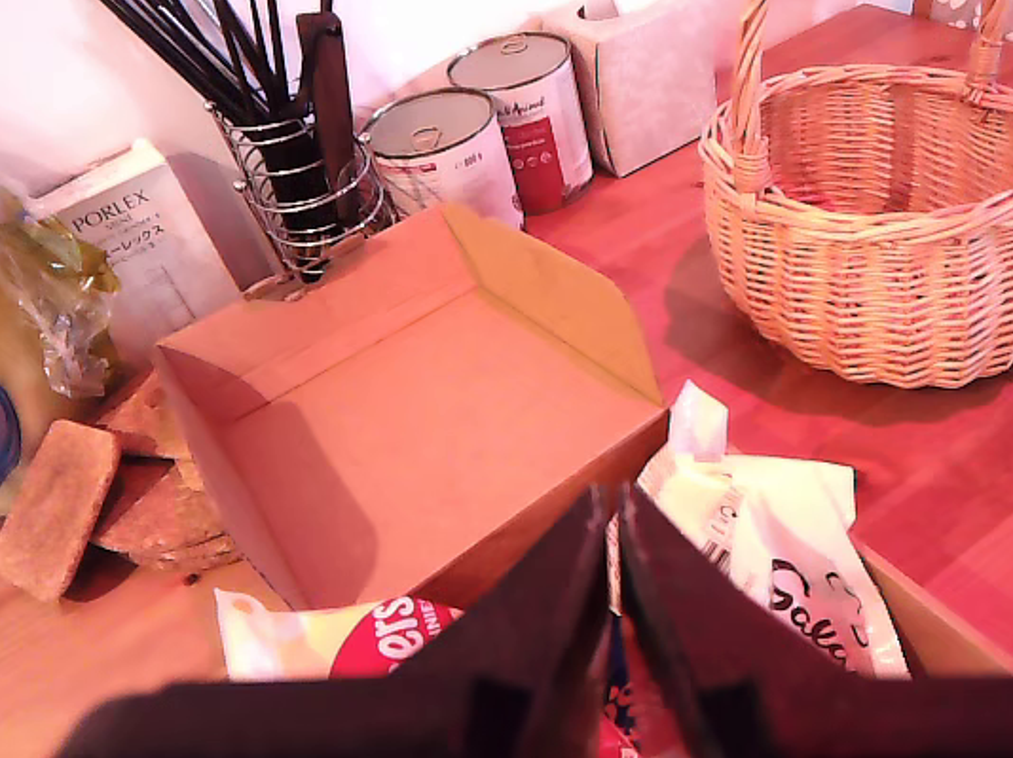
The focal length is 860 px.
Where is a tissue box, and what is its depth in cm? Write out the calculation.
Position in the image: (655, 71)
Edges: (578, 96), (710, 33)
Size in pixels = sqrt((710 - 578)**2 + (96 - 33)**2) = 146 px
Real size ~ 12.2 cm
Distance from the camera = focal length * real size / size in pixels = 860 * 12.2 / 146 = 71.9 cm
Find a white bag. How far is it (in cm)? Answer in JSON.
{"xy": [778, 552], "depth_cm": 34.6}
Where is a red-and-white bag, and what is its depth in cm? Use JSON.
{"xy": [332, 637], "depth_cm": 33.5}
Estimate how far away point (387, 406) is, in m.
0.490
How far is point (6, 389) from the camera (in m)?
0.511
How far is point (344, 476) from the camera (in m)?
0.450
